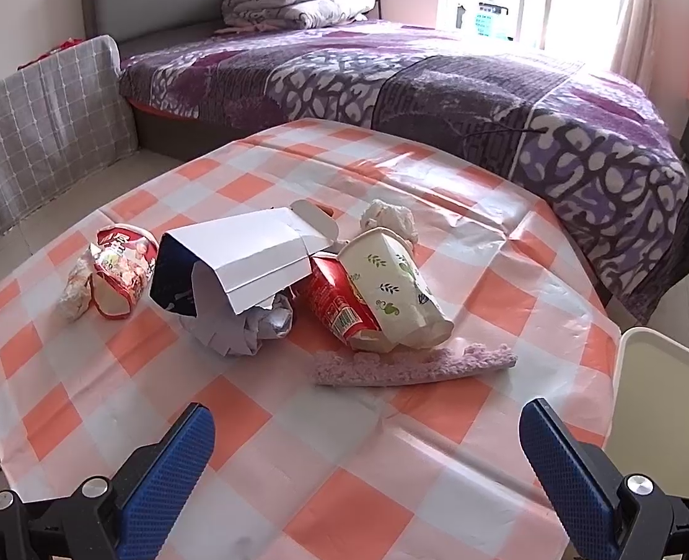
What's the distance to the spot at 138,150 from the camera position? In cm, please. 131.9
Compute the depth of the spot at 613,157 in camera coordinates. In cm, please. 43.4
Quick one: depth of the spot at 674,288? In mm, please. 711
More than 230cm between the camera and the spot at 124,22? No.
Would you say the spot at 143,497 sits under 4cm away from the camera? No.
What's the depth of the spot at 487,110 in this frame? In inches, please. 20.8
